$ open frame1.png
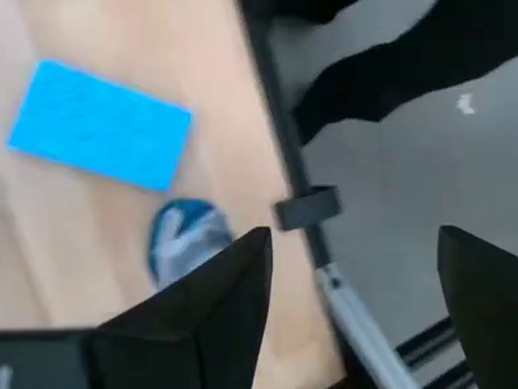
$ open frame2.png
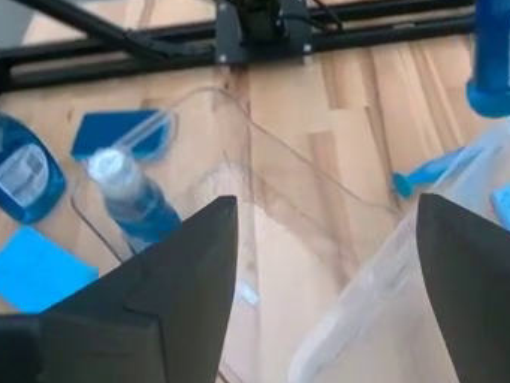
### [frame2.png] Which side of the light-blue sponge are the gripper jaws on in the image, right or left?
right

